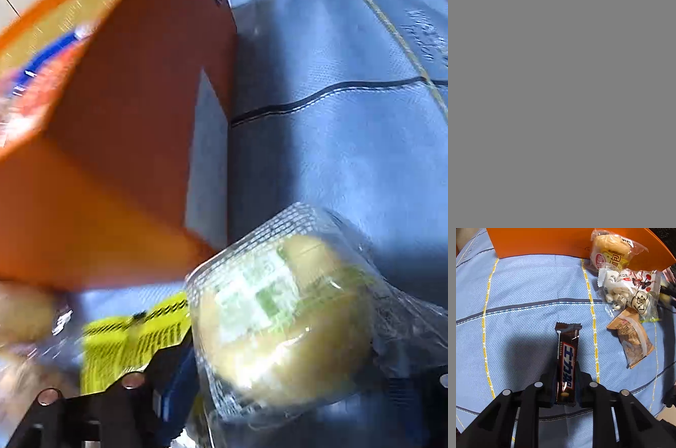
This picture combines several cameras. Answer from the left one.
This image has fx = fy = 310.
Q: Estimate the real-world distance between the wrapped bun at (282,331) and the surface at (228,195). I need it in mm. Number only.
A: 96
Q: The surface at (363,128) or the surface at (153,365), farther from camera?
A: surface at (363,128)
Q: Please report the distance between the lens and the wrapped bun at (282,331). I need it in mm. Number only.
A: 78
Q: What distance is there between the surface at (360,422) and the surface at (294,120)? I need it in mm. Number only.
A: 157
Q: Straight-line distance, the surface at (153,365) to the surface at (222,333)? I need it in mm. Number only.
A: 26
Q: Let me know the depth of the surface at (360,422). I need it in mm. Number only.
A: 101
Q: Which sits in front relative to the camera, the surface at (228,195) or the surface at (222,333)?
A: surface at (222,333)
